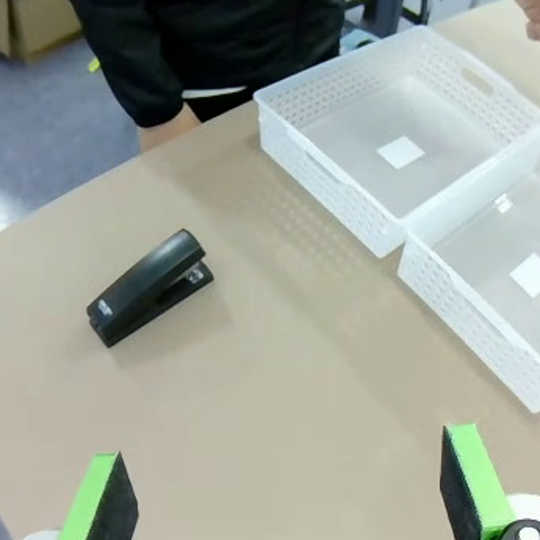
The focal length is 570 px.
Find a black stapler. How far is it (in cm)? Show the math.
Location: (171, 271)
Edges: (91, 325), (202, 251)
Size in the image = sqrt((202 - 91)^2 + (325 - 251)^2) = 133 px
Physical size ≈ 11.4 cm
Depth = focal length * physical size / size in the image = 570 * 11.4 / 133 = 48.9 cm
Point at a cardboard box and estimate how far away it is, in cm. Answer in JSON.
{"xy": [22, 25], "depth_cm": 194.5}
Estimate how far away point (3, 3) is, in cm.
184.2
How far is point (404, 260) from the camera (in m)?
0.518
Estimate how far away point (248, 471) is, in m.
0.444
